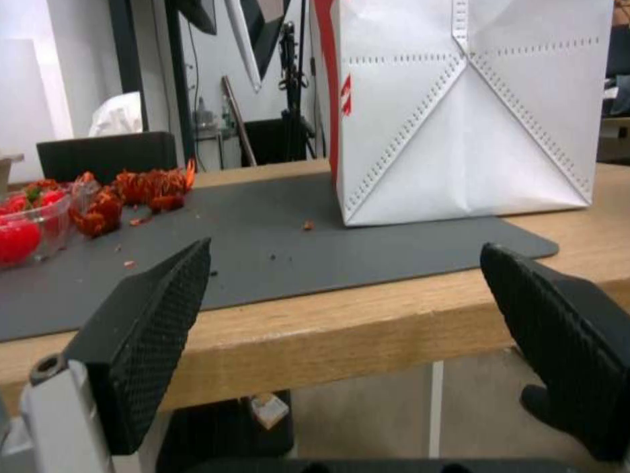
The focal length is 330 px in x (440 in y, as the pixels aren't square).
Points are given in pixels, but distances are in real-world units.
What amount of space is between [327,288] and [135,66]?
879 millimetres

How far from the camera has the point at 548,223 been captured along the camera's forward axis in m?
0.239

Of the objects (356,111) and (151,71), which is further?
(151,71)

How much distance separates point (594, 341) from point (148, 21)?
1.194 m

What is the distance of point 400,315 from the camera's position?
0.502ft

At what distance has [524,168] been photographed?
25.5 centimetres

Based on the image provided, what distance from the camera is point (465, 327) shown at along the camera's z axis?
0.156m

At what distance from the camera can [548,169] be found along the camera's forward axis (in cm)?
25.4

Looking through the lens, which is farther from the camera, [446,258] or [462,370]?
[462,370]

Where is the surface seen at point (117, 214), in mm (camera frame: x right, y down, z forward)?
(-203, -17, 333)

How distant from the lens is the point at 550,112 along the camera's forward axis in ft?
0.809

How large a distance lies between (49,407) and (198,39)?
294.1 cm

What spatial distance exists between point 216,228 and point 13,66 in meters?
0.656

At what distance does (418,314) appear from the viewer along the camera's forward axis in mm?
153

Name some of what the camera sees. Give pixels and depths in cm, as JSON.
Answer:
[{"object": "bag", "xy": [464, 106], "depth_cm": 25.1}]

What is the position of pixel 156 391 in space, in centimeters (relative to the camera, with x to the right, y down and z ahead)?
(-4.0, 2.9, 8.2)

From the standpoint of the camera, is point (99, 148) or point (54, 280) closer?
point (54, 280)

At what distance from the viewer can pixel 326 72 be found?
313mm
